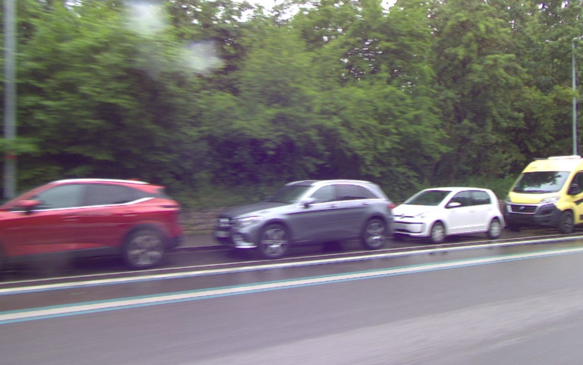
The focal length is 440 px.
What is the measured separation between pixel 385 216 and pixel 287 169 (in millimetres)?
5187

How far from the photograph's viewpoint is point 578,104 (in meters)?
22.7

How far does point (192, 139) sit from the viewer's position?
1285cm

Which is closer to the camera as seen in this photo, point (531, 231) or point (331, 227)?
point (331, 227)

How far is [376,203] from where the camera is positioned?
10987 mm

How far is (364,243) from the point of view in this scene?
1105cm

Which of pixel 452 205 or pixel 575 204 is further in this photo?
pixel 575 204

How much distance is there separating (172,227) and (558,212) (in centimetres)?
1272

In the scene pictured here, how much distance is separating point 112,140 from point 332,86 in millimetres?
6797

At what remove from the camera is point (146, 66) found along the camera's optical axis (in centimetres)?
986

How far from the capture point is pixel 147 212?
26.8 feet

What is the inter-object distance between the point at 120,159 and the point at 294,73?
526 cm

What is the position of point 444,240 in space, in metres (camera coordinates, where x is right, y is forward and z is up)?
(4.11, 12.12, -1.48)

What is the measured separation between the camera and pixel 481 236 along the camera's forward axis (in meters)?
12.9

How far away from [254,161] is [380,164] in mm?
4642

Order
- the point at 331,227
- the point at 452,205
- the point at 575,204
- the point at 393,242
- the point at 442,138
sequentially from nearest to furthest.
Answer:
the point at 331,227, the point at 393,242, the point at 452,205, the point at 575,204, the point at 442,138

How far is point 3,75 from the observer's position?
976 centimetres

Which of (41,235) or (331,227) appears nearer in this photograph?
(41,235)

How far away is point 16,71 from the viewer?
10345 mm

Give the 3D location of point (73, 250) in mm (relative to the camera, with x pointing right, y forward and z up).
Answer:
(-3774, 7604, -1133)

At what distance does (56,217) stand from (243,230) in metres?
3.48

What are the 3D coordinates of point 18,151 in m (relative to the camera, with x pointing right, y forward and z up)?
(-6.65, 10.61, 0.72)

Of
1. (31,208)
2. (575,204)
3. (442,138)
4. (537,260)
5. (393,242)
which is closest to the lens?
(31,208)
